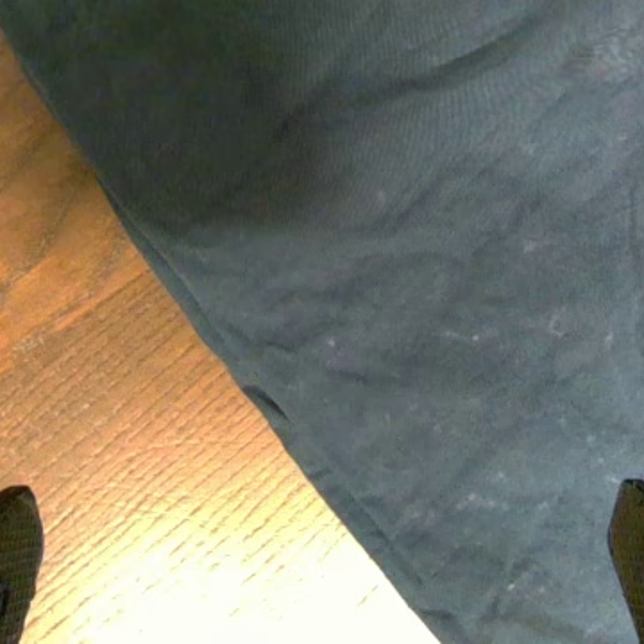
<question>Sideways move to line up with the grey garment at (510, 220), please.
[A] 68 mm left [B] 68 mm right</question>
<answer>B</answer>
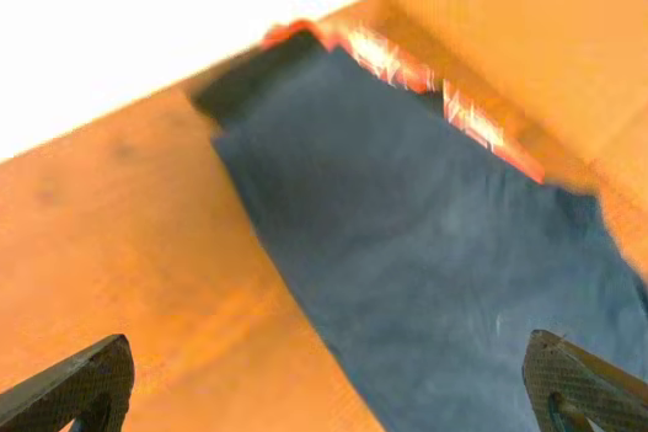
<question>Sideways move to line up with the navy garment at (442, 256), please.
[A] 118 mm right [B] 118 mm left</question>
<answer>A</answer>
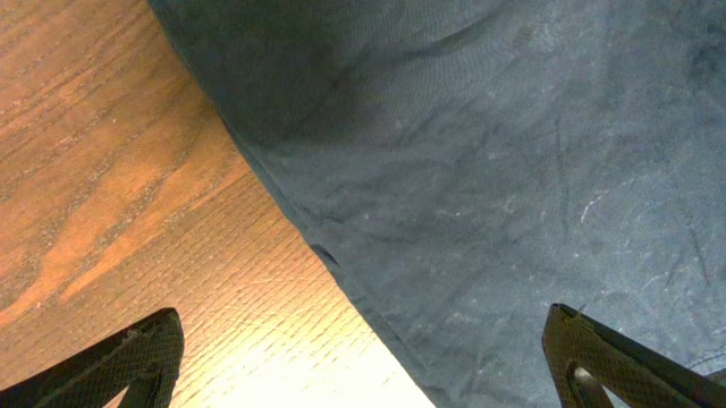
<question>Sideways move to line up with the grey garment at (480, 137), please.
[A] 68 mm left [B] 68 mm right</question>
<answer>B</answer>
